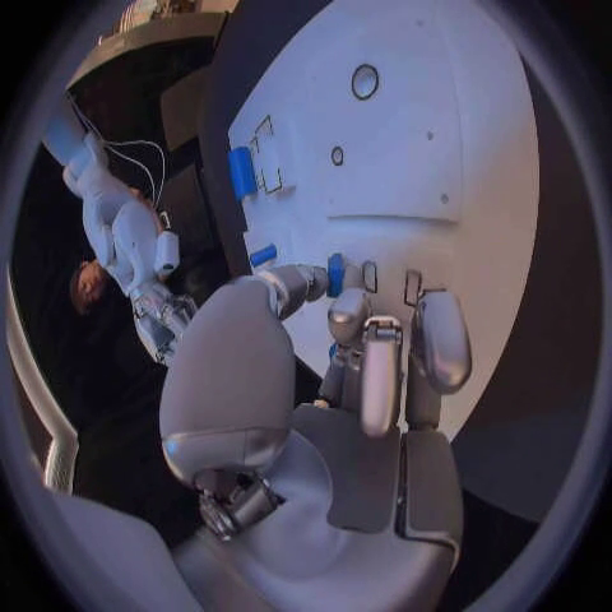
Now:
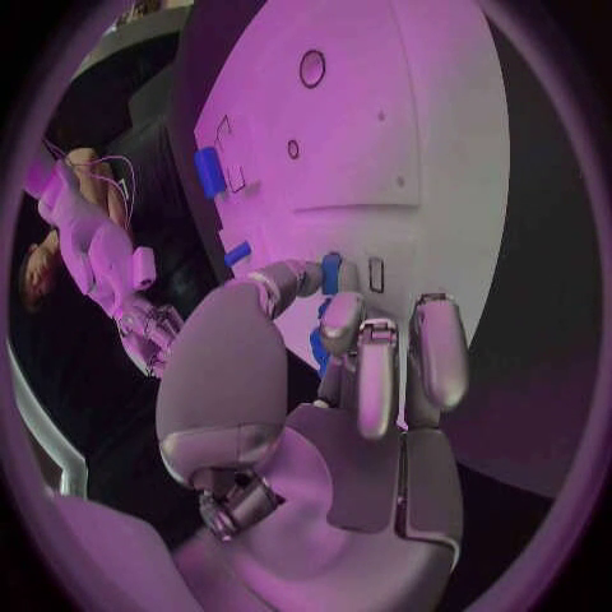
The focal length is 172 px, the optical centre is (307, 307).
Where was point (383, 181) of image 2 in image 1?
[426, 196]
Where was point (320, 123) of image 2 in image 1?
[368, 133]
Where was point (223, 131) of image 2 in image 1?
[263, 132]
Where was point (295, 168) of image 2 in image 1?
[337, 175]
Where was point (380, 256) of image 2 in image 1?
[418, 270]
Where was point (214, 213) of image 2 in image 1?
[241, 214]
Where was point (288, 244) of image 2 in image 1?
[320, 250]
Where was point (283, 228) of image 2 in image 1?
[316, 234]
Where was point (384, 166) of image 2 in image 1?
[429, 182]
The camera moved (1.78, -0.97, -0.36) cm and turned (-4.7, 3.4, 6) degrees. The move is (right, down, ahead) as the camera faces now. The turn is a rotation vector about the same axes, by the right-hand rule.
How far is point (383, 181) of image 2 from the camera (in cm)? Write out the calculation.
In image 1: (426, 196)
Lens distortion: too large to triangulate
Depth by eye ≈ 8.5 cm
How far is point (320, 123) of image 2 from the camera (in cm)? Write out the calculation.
In image 1: (368, 133)
Lens distortion: too large to triangulate
Depth by eye ≈ 9.0 cm
